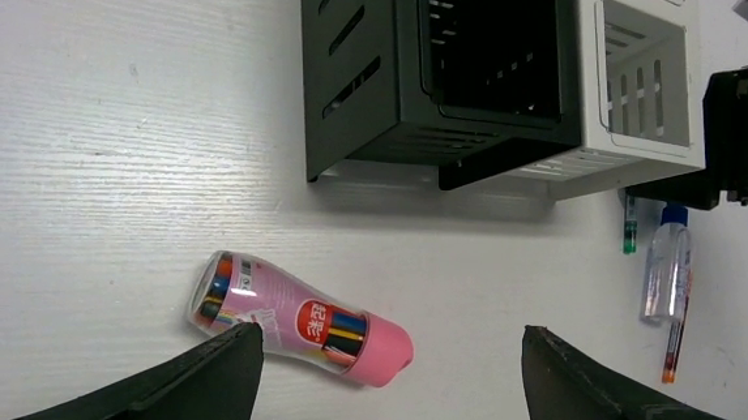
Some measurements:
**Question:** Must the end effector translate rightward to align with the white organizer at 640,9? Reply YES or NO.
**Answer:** YES.

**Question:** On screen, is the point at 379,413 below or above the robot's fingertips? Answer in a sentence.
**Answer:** The point at 379,413 appears below the robot's fingertips in the photo.

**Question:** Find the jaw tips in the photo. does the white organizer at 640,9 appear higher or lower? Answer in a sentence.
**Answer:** In the photo, the white organizer at 640,9 appears higher than the jaw tips.

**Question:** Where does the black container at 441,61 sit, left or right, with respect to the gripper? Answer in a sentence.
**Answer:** Aligning the TCP with the black container at 441,61 requires a shift to the right.

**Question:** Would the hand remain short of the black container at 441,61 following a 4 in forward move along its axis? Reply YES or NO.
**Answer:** YES.

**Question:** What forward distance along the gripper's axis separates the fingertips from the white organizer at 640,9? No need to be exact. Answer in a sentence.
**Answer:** Projected onto the approach axis, the distance from the fingertips to the white organizer at 640,9 comes to 22 cm.

